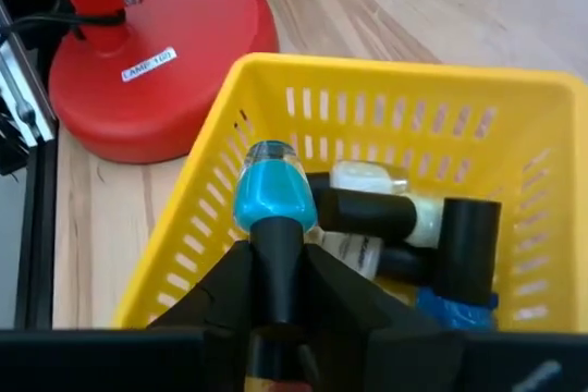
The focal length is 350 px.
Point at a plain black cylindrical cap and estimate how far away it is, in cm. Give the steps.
Location: (463, 281)
Edge pixels: (460, 301), (473, 199)
Apparent span = sqrt((473 - 460)^2 + (301 - 199)^2) = 103 px
True span: about 3.0 cm
Depth = focal length * true span / apparent span = 350 * 3.0 / 103 = 10.2 cm
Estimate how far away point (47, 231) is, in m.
0.195
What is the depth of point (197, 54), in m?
0.195
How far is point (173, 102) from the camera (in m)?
0.185
